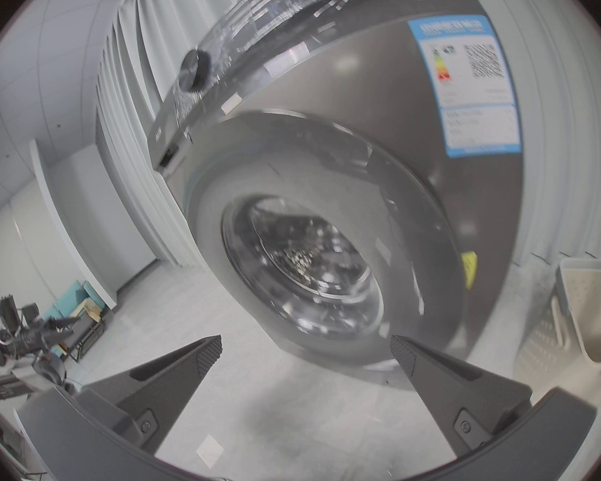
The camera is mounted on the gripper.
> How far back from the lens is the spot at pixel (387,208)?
It's roughly 0.177 m from the lens.
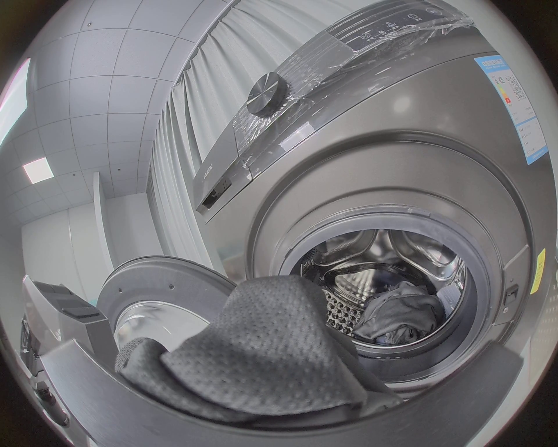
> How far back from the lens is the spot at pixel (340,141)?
It's roughly 0.139 m from the lens.
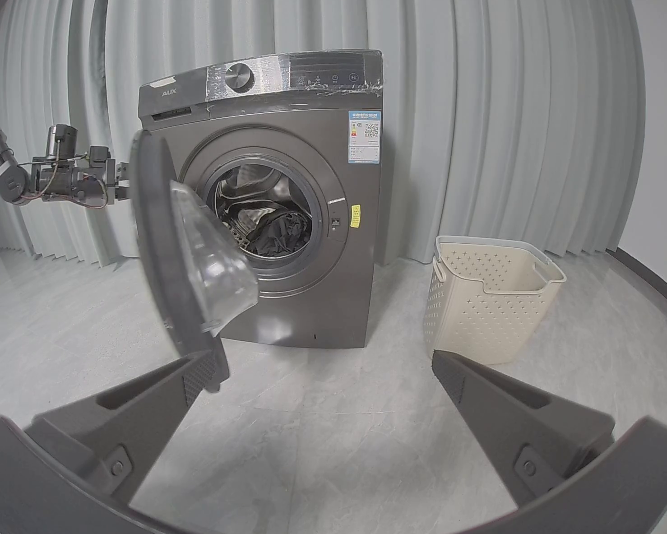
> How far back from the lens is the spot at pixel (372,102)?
It's roughly 0.403 m from the lens.
